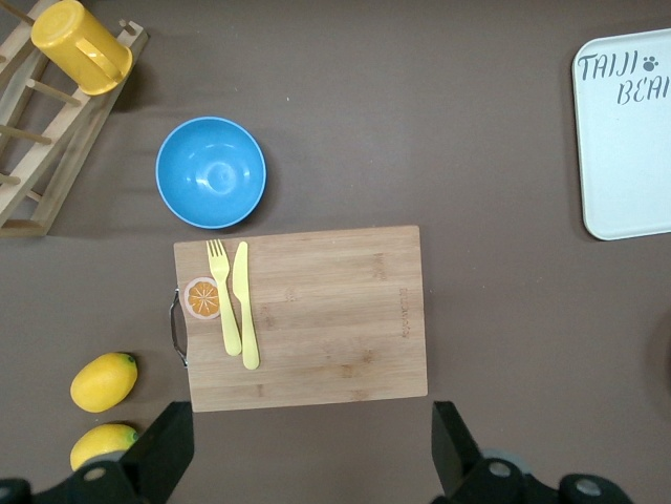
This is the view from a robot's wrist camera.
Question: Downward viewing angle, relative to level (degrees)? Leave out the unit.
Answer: 86

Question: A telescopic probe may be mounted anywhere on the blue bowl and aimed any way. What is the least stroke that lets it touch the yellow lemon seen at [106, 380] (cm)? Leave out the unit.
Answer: 19.9

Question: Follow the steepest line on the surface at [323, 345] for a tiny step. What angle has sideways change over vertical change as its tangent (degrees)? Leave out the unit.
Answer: 89

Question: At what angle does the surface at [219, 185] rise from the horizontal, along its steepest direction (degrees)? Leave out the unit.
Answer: 2

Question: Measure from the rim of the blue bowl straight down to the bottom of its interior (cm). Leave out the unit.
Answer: 3.9

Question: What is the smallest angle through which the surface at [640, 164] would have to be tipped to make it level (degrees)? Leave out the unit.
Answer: 1

